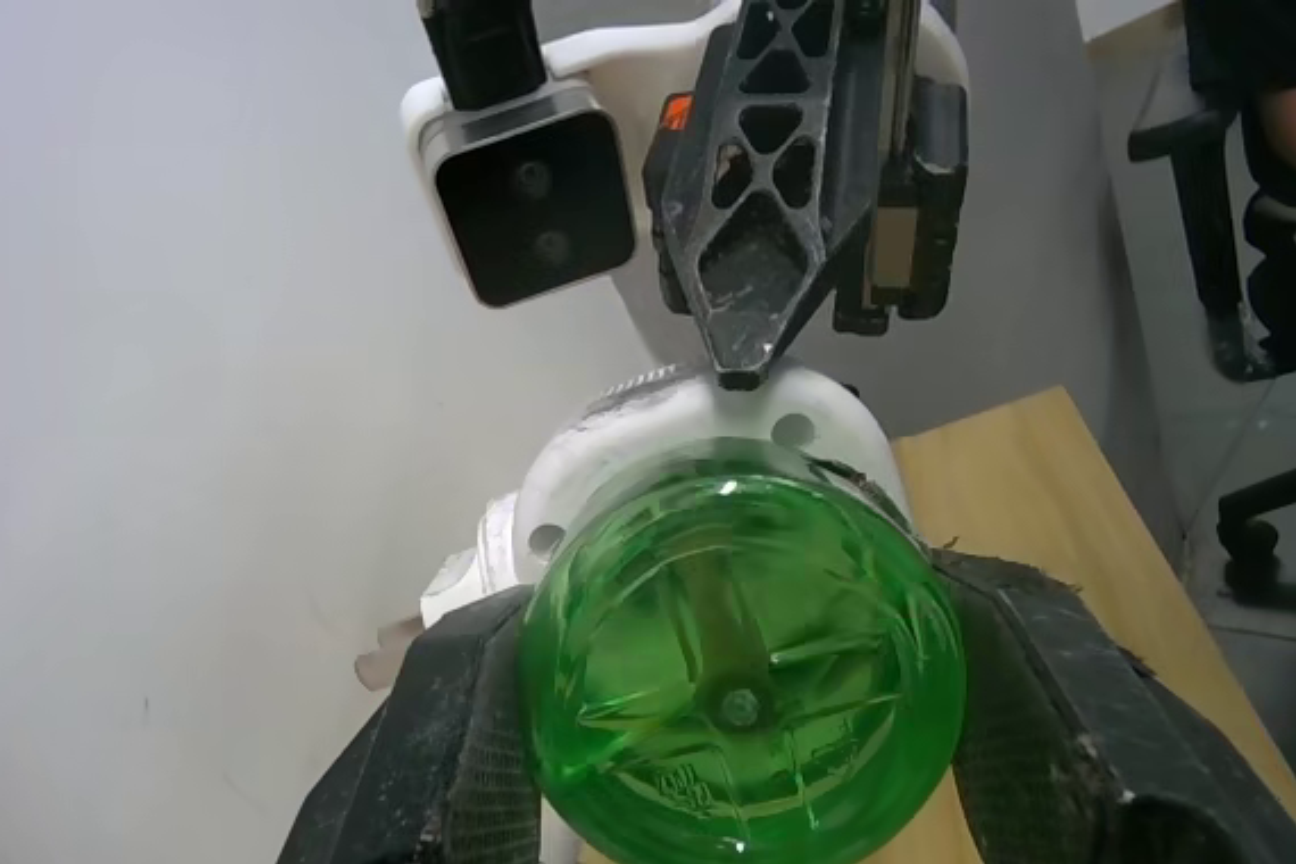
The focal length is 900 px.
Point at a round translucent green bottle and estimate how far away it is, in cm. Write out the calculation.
Position in the image: (742, 653)
Edges: (551, 567), (932, 785)
Size in pixels = sqrt((932 - 551)**2 + (785 - 567)**2) = 439 px
Actual size ~ 4.5 cm
Distance = focal length * actual size / size in pixels = 900 * 4.5 / 439 = 9.2 cm
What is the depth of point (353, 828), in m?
0.064
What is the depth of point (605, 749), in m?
0.095
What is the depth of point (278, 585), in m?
0.326
